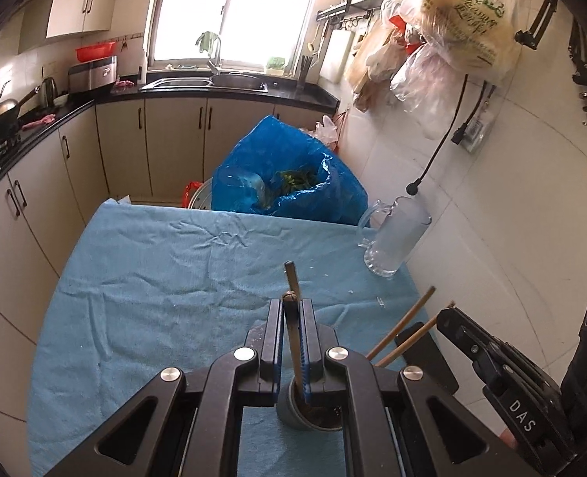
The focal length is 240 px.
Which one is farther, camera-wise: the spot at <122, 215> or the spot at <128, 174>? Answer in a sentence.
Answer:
My answer is the spot at <128, 174>.
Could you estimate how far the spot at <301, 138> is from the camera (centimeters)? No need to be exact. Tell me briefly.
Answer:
Roughly 69 cm.
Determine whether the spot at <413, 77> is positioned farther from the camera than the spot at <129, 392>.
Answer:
yes
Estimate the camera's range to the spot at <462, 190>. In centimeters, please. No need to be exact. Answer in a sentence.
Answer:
I'd say 47 cm.
